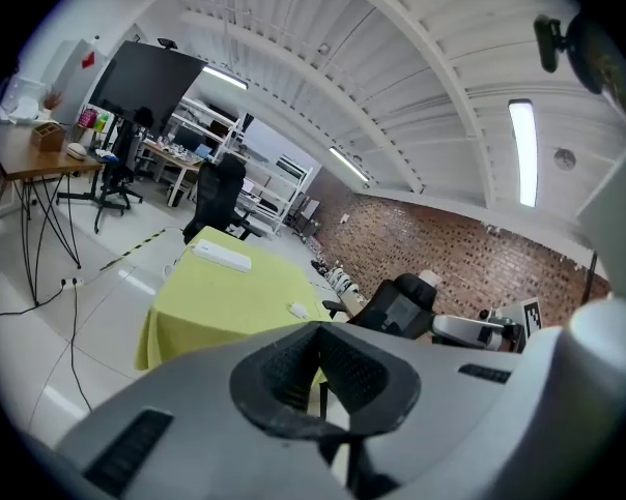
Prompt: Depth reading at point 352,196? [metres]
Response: around 4.66 metres

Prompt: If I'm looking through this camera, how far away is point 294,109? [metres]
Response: around 2.75 metres

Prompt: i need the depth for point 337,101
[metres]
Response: around 1.73 metres

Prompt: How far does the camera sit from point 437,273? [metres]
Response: around 1.92 metres

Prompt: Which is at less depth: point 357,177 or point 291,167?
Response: point 357,177

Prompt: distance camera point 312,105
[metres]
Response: around 2.35 metres

